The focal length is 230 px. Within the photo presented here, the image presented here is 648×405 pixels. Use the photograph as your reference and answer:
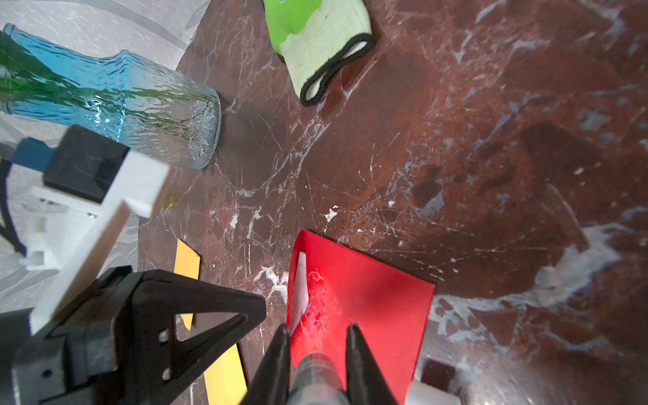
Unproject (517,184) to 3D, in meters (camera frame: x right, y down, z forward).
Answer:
(0.098, -0.009, 0.111)

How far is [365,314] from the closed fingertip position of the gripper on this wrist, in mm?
76

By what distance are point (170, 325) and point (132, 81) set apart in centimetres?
26.8

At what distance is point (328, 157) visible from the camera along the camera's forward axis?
193mm

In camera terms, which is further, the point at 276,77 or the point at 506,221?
the point at 276,77

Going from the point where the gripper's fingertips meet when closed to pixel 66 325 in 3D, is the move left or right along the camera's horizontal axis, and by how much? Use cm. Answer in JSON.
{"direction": "left", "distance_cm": 10.7}

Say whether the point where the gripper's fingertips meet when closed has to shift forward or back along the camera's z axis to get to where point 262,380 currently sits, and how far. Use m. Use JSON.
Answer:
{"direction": "back", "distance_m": 0.029}

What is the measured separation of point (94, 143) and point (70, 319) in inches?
3.04

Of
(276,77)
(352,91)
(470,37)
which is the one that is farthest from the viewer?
(276,77)

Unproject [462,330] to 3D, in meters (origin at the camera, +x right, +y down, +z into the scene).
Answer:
(0.079, 0.063, 0.122)

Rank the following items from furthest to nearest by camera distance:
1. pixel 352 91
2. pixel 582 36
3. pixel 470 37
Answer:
1. pixel 352 91
2. pixel 470 37
3. pixel 582 36

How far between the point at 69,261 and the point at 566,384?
22.7cm

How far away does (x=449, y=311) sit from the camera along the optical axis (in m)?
0.127

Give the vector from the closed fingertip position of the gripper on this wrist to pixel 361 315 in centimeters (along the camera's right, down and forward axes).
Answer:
(3.2, 2.3, 6.6)

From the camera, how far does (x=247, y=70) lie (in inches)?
11.63

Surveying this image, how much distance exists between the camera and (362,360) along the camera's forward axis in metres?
0.072

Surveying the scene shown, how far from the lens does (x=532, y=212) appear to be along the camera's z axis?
0.107 m

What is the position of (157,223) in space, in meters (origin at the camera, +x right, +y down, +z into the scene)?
(-0.369, 0.042, 0.529)

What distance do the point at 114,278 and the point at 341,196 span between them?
172 millimetres

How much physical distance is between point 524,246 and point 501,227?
0.47 inches

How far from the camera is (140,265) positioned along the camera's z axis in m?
0.618

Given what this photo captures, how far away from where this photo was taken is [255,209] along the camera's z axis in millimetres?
261

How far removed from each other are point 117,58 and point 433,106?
0.344 metres

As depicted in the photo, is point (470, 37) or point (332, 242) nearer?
point (470, 37)

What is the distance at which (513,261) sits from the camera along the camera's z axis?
0.110 m

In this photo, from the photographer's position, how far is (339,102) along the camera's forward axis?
18.9 centimetres

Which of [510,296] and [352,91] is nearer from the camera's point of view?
[510,296]
